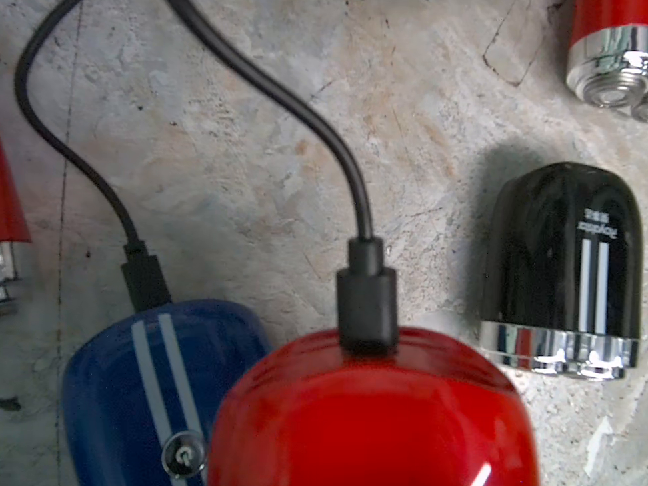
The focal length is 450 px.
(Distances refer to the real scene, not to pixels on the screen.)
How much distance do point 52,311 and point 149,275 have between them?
0.114ft

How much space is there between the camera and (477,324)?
0.530ft

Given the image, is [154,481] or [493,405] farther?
[154,481]

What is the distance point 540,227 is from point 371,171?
0.060m

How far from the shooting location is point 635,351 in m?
0.136

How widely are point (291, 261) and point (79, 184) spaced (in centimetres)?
6.6

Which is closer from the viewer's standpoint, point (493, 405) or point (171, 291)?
point (493, 405)

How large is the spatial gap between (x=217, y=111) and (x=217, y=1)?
34mm

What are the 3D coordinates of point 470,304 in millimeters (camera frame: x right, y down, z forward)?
(55, 22, 161)

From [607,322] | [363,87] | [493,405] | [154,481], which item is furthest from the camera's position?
[363,87]

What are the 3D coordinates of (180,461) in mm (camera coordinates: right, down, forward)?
(-34, 50, 113)

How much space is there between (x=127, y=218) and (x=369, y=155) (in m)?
0.080

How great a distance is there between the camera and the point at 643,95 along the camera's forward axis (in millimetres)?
152

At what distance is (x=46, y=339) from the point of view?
14.1cm

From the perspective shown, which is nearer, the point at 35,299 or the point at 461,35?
the point at 35,299

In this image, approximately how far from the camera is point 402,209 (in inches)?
6.27

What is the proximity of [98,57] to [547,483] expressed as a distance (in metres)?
0.209

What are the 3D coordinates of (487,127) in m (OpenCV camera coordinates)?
(0.064, -0.041, 0.166)

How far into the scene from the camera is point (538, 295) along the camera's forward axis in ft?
0.444

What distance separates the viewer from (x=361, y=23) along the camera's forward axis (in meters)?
0.161

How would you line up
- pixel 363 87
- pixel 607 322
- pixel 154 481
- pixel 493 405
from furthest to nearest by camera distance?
1. pixel 363 87
2. pixel 607 322
3. pixel 154 481
4. pixel 493 405

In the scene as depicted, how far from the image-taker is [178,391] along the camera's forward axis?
0.378 feet

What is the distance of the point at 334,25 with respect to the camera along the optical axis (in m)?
0.159
